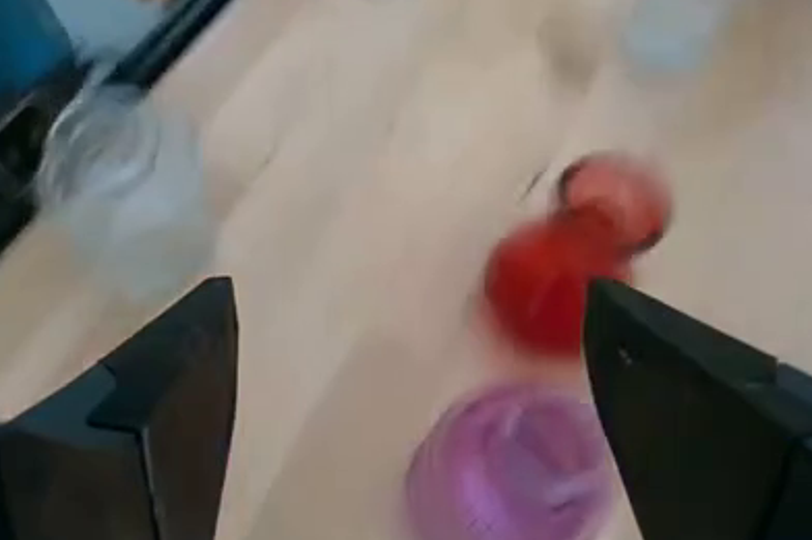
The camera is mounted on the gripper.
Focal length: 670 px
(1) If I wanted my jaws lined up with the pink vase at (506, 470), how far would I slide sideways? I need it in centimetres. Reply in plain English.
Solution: Close to 3.7 cm to the right.
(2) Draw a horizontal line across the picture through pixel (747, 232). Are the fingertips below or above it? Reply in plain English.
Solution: In the picture, the fingertips are below pixel (747, 232).
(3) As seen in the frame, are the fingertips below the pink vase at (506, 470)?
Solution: No.
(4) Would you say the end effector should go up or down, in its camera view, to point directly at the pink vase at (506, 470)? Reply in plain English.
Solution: Needs to go down.
